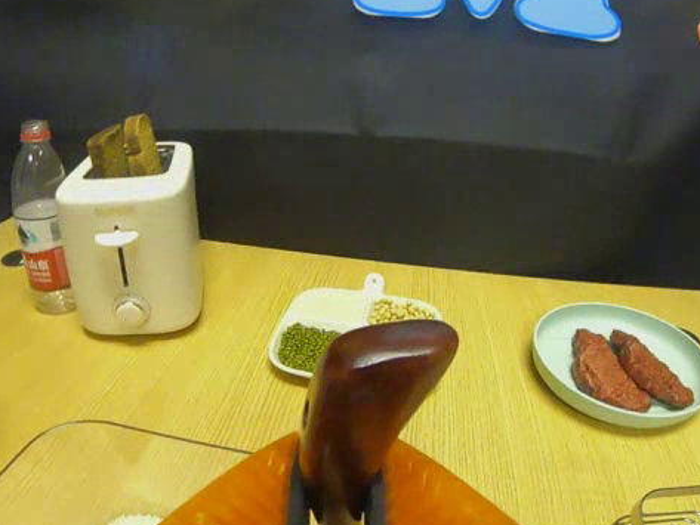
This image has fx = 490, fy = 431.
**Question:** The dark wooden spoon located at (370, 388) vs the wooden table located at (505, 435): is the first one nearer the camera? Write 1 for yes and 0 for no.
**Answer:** 1

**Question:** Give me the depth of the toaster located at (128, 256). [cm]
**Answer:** 39.3 cm

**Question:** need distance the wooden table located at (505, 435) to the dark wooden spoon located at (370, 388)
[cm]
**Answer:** 32.5 cm

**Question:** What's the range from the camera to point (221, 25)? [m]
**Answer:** 0.544 m

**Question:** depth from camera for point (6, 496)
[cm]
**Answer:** 23.3 cm

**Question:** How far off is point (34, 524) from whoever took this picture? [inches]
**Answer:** 8.7 in

